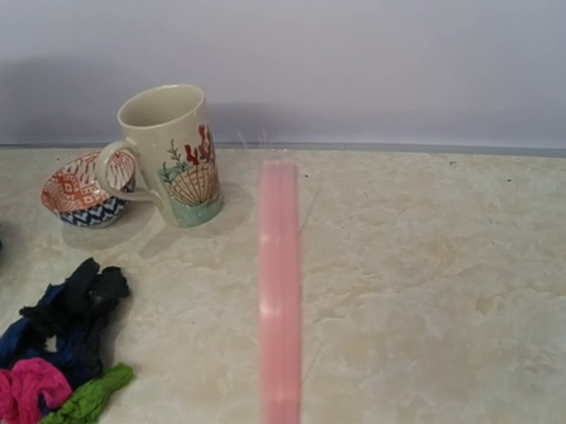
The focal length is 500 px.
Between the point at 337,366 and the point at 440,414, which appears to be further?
the point at 337,366

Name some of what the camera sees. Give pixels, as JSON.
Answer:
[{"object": "brush", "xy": [279, 291]}]

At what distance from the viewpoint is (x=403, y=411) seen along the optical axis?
1.180 ft

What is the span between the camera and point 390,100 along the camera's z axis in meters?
0.614

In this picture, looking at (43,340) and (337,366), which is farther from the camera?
(43,340)

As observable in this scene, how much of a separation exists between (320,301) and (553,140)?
388mm

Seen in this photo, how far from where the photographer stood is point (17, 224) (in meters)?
0.604

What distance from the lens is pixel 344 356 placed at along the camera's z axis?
0.405 metres

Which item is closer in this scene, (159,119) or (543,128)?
(159,119)

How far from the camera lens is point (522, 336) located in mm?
393

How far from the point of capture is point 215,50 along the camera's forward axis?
2.029ft

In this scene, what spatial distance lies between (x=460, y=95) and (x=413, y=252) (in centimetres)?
23.0

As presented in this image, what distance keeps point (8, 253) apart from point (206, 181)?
26.9 cm

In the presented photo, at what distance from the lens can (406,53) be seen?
22.37 inches

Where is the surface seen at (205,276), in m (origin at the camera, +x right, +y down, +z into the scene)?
(-0.078, 0.065, 0.496)

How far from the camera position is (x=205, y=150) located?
510mm

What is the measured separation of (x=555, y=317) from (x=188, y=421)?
1.060 ft

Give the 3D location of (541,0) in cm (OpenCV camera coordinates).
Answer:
(28.6, -23.3, 49.0)
